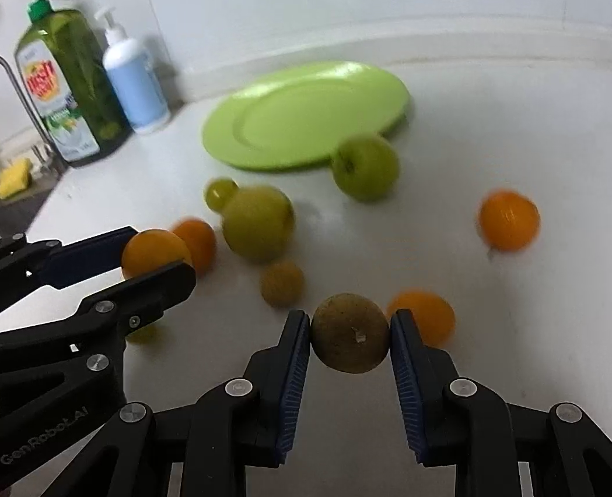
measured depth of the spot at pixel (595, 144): 25 centimeters.
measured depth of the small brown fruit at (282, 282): 21 centimeters.
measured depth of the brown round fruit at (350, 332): 11 centimeters.
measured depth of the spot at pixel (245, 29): 41 centimeters.
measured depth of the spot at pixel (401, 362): 10 centimeters.
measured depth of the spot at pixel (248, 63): 44 centimeters.
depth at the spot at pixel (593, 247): 19 centimeters.
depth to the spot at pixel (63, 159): 47 centimeters.
